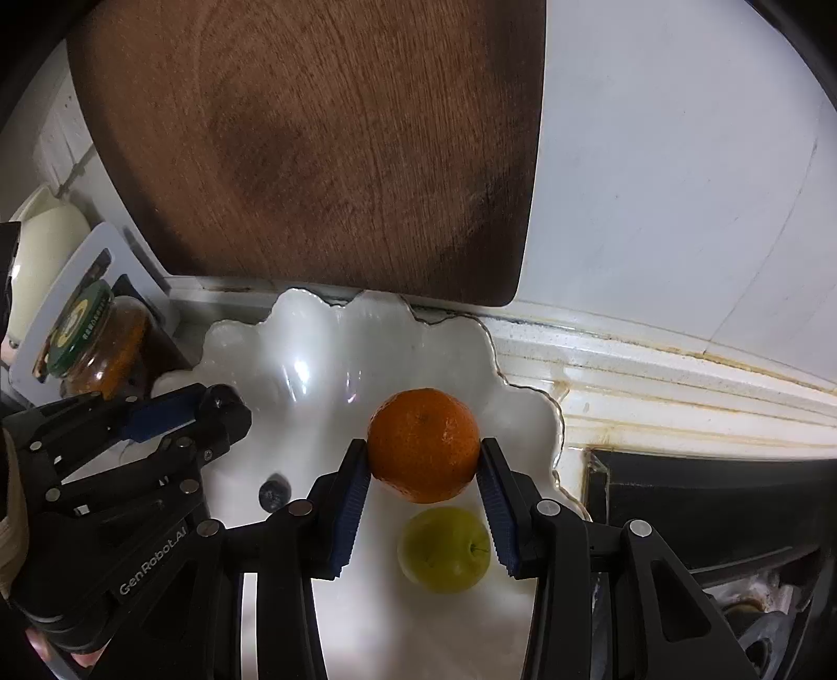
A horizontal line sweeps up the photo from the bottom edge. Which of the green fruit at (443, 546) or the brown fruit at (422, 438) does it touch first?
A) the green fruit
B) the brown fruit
A

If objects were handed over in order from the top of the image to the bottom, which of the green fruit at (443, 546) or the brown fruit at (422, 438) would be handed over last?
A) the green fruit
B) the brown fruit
A

